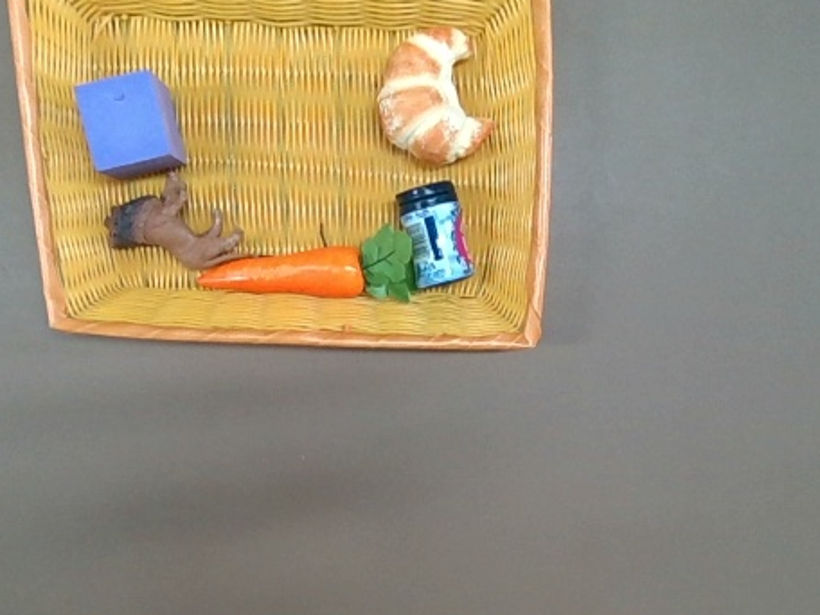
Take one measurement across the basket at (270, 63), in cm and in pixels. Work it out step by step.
True size ≈ 39.4 cm
Opposite edges: (27, 163), (549, 163)
Size in pixels = 549 − 27 = 522 px
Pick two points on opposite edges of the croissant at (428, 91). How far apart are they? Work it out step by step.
True size ≈ 9.8 cm
Opposite edges: (411, 36), (450, 163)
Size in pixels = √((450 − 411)² + (163 − 36)²) = 133 px
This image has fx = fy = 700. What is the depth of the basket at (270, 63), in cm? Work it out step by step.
Depth = focal length × true size / size in pixels = 700 × 39.4 / 522 = 52.8 cm
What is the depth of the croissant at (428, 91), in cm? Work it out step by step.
Depth = focal length × true size / size in pixels = 700 × 9.8 / 133 = 51.6 cm
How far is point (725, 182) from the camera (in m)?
0.582
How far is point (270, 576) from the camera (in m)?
0.657
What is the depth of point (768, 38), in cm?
55.8
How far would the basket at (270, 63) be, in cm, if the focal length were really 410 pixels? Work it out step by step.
Depth = focal length × true size / size in pixels = 410 × 39.4 / 522 = 30.9 cm
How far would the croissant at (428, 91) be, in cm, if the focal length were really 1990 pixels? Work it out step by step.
Depth = focal length × true size / size in pixels = 1990 × 9.8 / 133 = 146.6 cm
